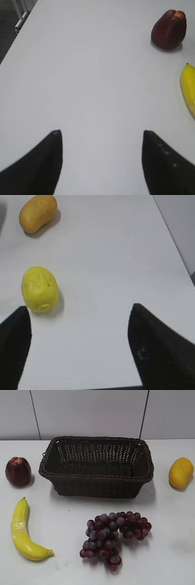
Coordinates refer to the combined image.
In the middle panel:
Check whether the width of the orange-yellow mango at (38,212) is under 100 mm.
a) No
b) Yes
b
